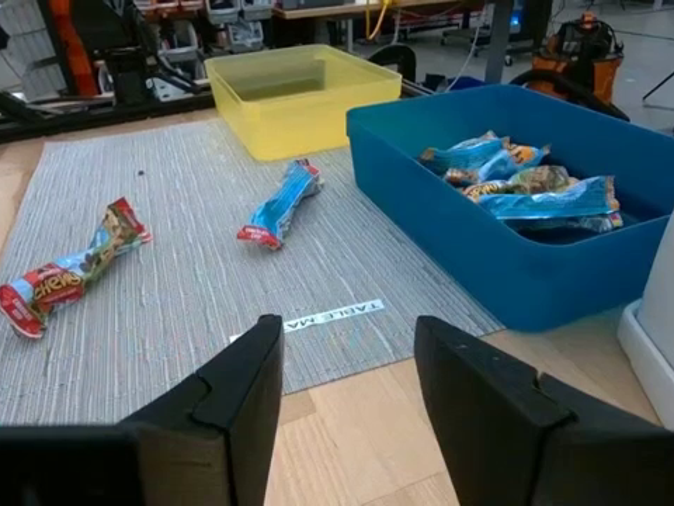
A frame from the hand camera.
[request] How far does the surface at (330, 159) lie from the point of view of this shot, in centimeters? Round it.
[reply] 50 centimeters or so.
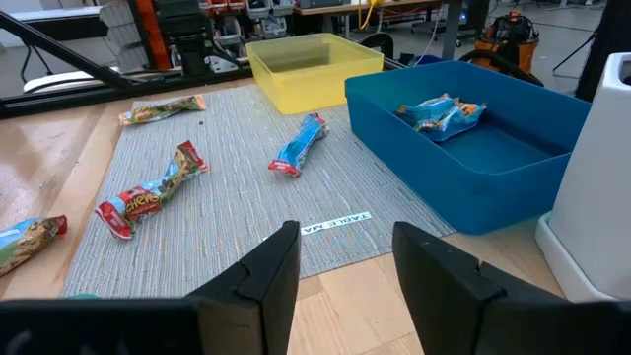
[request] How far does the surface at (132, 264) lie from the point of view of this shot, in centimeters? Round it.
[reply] 26 centimeters or so.
